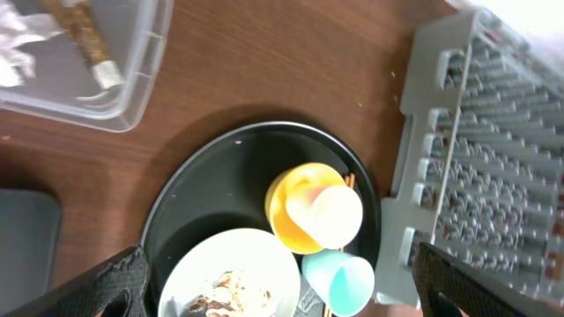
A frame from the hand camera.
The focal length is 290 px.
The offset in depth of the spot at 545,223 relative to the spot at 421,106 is 0.201 m.
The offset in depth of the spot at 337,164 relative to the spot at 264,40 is 0.060 m.
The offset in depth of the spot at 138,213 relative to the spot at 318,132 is -0.079 m.
